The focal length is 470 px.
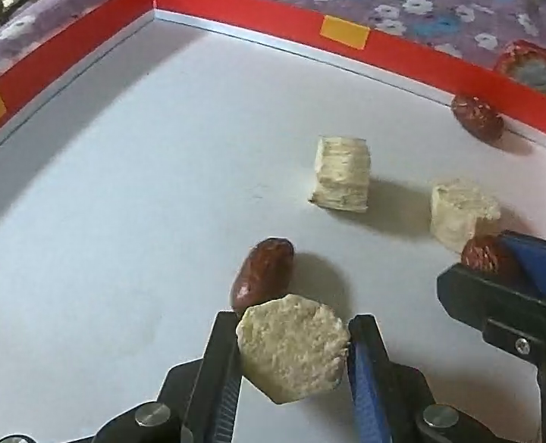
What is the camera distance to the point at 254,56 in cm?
24.2

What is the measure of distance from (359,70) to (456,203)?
4.29 inches

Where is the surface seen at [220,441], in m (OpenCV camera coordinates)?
(-0.010, 0.041, 0.080)

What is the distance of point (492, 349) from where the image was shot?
0.146 m

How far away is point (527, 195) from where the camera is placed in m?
0.195

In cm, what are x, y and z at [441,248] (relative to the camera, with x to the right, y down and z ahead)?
(6.5, 1.1, 17.2)

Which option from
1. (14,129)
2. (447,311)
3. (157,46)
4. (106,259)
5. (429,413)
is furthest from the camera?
(157,46)

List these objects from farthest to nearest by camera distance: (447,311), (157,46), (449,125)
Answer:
(157,46) > (449,125) > (447,311)

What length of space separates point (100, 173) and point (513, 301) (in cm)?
15.9

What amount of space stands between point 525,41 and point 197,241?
11.50 inches

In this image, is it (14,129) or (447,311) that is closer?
(447,311)

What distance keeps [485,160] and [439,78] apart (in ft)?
0.168

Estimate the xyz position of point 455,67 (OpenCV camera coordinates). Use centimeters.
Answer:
(9.2, -7.9, 21.6)

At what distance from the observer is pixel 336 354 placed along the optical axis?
0.345 feet

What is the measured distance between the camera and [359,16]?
0.290 m

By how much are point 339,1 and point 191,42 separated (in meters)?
0.119

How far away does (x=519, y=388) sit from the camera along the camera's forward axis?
0.138m

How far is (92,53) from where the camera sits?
231 millimetres

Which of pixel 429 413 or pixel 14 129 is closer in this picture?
pixel 429 413

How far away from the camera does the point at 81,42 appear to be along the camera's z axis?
0.223m

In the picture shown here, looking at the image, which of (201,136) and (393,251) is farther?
(201,136)

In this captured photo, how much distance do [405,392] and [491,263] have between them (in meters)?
0.070

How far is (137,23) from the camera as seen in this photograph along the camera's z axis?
0.254 meters
